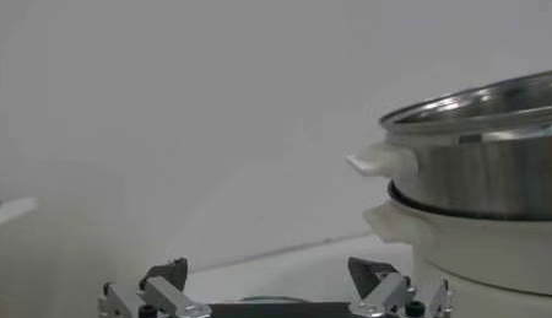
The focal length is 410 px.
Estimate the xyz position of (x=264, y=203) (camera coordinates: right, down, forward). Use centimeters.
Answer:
(-2.2, 7.8, 71.6)

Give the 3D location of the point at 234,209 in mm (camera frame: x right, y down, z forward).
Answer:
(-75, 90, 719)

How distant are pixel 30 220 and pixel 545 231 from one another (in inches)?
30.96

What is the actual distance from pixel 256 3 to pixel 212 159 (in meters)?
0.269

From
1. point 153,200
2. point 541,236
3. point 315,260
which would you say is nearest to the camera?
point 541,236

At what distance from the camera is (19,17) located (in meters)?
0.675

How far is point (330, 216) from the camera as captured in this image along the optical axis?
719 millimetres

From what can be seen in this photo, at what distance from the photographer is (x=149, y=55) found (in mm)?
683

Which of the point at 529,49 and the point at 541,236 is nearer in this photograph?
the point at 541,236

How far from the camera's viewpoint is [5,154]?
0.709m

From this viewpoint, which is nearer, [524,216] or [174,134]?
[524,216]

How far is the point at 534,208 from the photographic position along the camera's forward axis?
27.5cm

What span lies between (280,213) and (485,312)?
43.1cm

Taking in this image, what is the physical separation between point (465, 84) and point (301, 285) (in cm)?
41.9

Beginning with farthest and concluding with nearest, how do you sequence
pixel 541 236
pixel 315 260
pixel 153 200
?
1. pixel 153 200
2. pixel 315 260
3. pixel 541 236

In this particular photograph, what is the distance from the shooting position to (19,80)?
69.0 centimetres

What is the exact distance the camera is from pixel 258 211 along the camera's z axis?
0.719m

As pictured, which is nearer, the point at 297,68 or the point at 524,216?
the point at 524,216

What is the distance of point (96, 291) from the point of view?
743mm

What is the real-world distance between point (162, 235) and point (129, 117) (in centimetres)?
22.1

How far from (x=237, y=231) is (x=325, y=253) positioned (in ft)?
0.529

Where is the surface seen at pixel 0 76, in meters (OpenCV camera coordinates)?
(-0.494, -0.148, 0.689)

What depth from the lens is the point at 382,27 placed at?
674mm
